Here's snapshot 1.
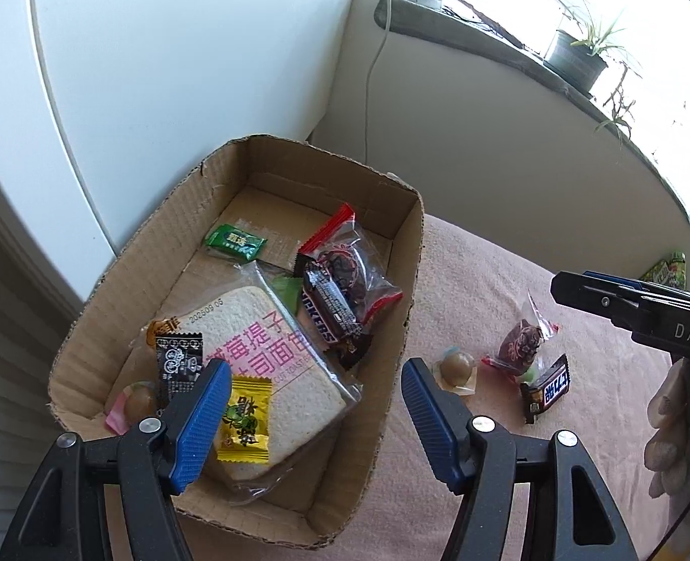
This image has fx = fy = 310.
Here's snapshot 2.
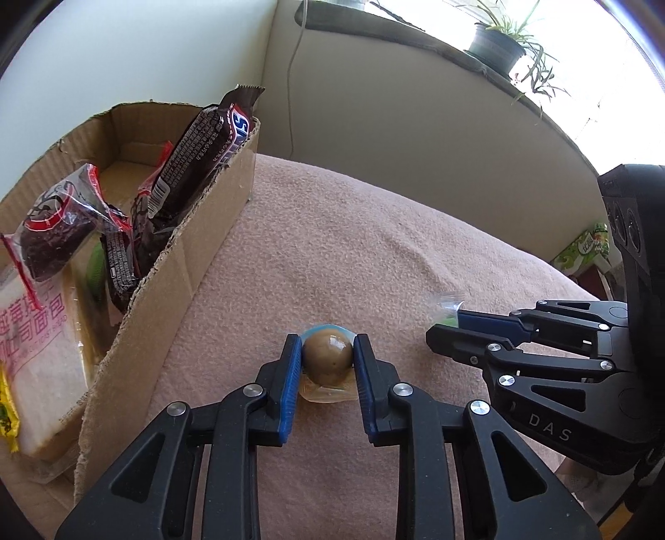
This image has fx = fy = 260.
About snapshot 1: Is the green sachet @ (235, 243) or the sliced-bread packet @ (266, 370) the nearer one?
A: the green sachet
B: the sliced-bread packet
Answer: B: the sliced-bread packet
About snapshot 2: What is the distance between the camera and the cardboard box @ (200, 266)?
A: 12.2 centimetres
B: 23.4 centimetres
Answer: A: 12.2 centimetres
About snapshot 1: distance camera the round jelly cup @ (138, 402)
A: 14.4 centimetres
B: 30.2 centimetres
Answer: A: 14.4 centimetres
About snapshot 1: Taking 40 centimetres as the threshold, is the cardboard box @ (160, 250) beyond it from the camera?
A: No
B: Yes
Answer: A: No
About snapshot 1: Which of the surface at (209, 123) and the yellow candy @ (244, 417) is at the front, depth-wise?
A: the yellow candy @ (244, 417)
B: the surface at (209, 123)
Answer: A: the yellow candy @ (244, 417)
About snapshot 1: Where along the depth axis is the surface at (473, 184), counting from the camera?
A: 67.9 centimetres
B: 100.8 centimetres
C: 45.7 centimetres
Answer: A: 67.9 centimetres
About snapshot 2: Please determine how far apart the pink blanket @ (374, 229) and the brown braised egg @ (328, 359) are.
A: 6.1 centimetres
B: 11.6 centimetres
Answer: B: 11.6 centimetres
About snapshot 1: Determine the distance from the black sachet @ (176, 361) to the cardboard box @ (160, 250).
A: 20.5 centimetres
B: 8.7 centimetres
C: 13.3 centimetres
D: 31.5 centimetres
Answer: B: 8.7 centimetres
